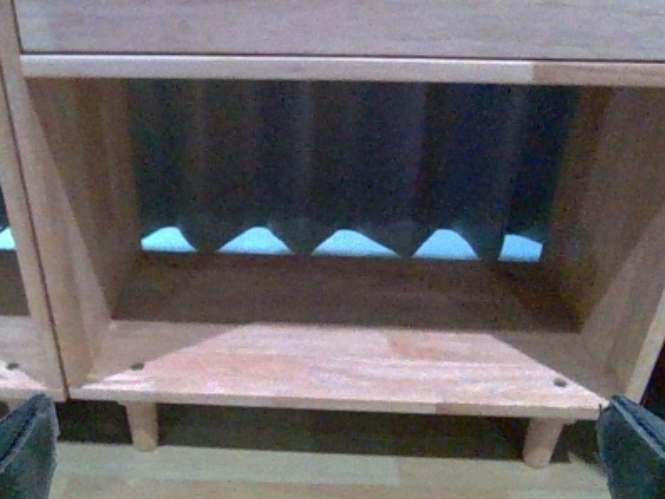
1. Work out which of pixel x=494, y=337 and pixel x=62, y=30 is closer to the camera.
pixel x=62, y=30
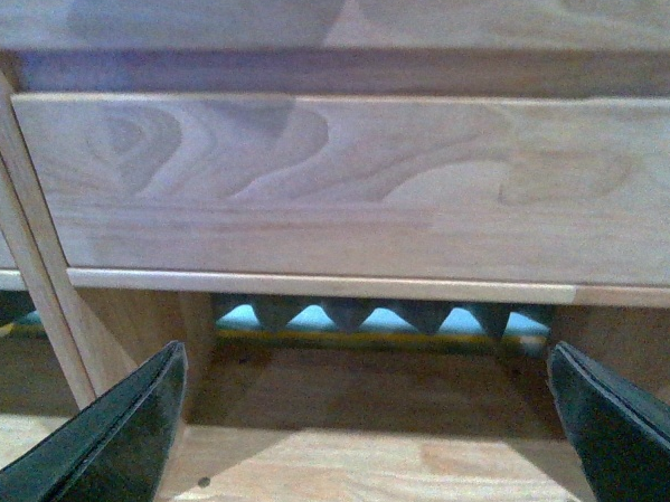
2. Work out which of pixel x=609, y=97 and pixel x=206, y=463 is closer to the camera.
pixel x=609, y=97
